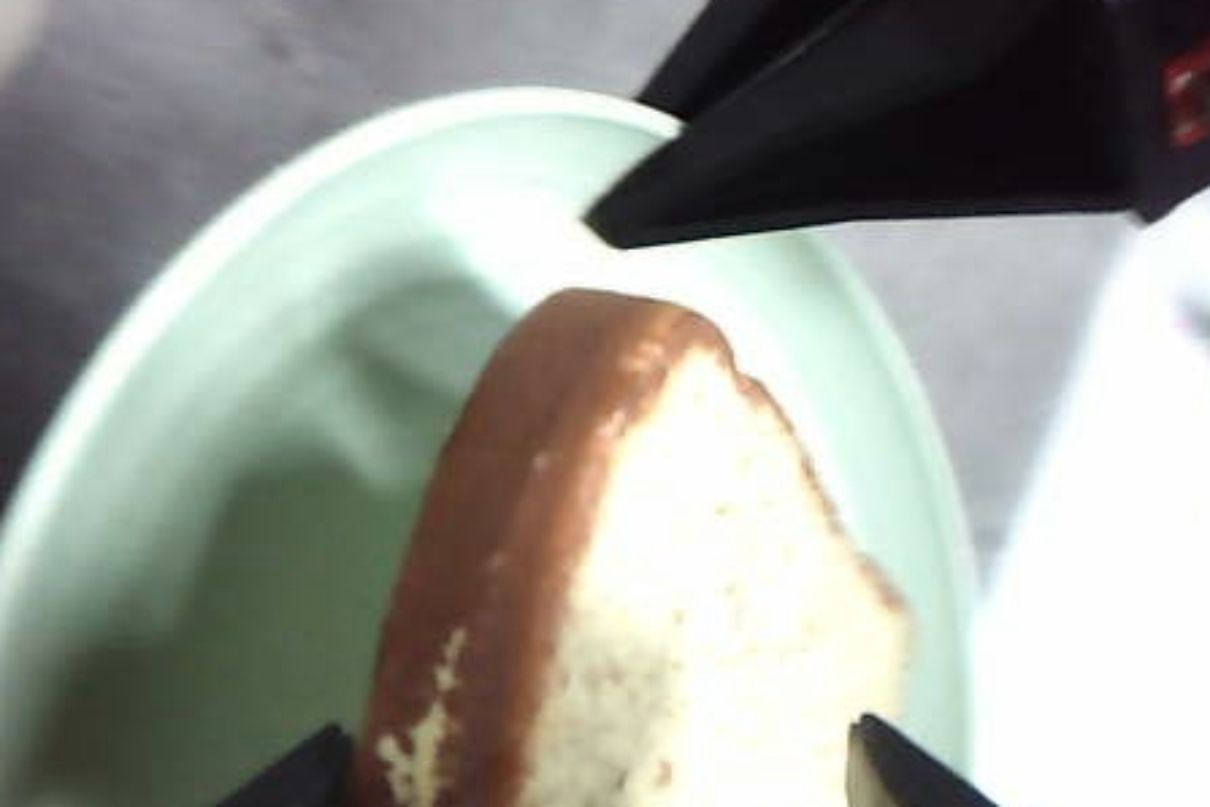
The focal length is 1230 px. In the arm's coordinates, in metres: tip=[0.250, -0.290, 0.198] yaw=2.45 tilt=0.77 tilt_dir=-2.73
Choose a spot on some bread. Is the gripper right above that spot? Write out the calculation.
Bread: pixel (642, 632)
Where the gripper would land: (614, 754)
Error right in the picture ≈ -0.002 m
Error up in the picture ≈ 0.012 m
Picture right, in the arm's axes = (cos(yaw), sin(yaw)) = (cos(2.45), sin(2.45)) = (-0.770, 0.638)
Picture up, in the arm's axes = (-sin(yaw), cos(yaw)) = (-0.638, -0.770)
Move = error right · picture right + error up · picture up = -0.002 · (-0.770, 0.638) + 0.012 · (-0.638, -0.770) = (-0.006, -0.011) m
Target = tip + move = (0.250, -0.290) + (-0.006, -0.011) = (0.244, -0.301) m
Length of the move = √((-0.006)² + (-0.011)²) = 0.013 m
Lined up (within 0.02 m)? 0.013 < 0.02, so yes
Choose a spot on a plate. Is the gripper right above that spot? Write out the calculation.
Plate: pixel (185, 586)
Where the gripper would land: (614, 754)
Error right in the picture ≈ -0.038 m
Error up in the picture ≈ 0.027 m
Picture right, in the arm's axes = (cos(yaw), sin(yaw)) = (cos(2.45), sin(2.45)) = (-0.770, 0.638)
Picture up, in the arm's axes = (-sin(yaw), cos(yaw)) = (-0.638, -0.770)
Move = error right · picture right + error up · picture up = -0.038 · (-0.770, 0.638) + 0.027 · (-0.638, -0.770) = (0.012, -0.045) m
Target = tip + move = (0.250, -0.290) + (0.012, -0.045) = (0.262, -0.335) m
Length of the move = √(0.012² + (-0.045)²) = 0.047 m
Lined up (within 0.02 m)? 0.047 ≥ 0.02, so no
